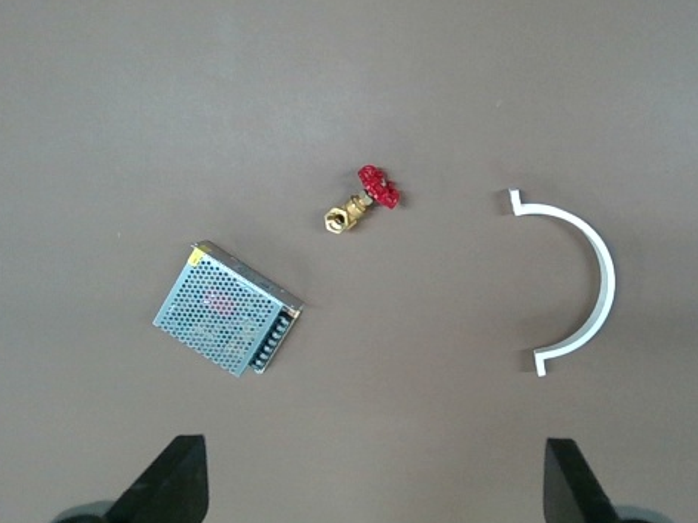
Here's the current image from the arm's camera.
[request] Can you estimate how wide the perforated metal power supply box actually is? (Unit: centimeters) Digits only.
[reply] 12.5
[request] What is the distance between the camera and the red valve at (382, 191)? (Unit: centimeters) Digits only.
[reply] 56.8
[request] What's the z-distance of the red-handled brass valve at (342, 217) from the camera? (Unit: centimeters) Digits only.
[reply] 59.6
